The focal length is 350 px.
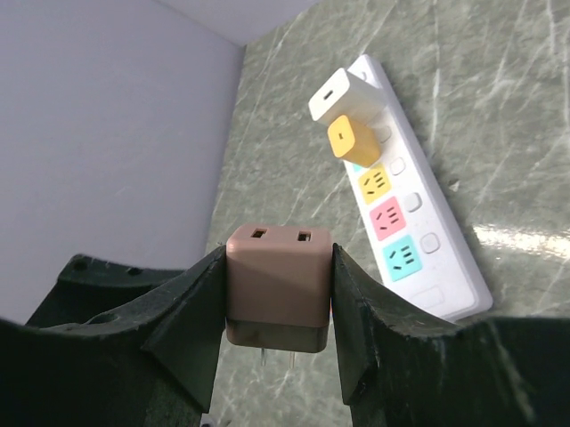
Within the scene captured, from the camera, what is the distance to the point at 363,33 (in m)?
0.455

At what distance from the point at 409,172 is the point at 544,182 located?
10.5 centimetres

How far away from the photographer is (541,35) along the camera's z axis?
11.24 inches

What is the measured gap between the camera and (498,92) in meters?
0.305

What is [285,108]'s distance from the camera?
0.574 meters

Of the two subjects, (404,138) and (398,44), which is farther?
(398,44)

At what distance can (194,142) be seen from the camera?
2.426ft

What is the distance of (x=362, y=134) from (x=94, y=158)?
515 mm

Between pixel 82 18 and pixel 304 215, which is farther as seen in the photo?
pixel 82 18

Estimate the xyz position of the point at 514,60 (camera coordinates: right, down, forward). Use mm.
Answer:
(192, -130, 299)

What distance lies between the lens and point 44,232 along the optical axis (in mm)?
597

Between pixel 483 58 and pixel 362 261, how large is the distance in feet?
0.765

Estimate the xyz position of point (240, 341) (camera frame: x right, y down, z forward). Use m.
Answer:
(-0.020, 0.051, 0.138)

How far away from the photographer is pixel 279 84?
59.9 cm

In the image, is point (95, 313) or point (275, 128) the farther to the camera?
point (275, 128)

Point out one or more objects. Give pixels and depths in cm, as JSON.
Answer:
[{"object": "brown-pink two-prong plug", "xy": [277, 298], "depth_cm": 13.1}, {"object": "white power strip", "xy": [405, 213], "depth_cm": 32.3}, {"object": "white plug", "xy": [343, 93], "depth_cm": 33.6}, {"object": "yellow plug", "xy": [354, 140], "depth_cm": 33.4}]

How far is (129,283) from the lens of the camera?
198mm

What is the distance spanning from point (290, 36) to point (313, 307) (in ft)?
1.886
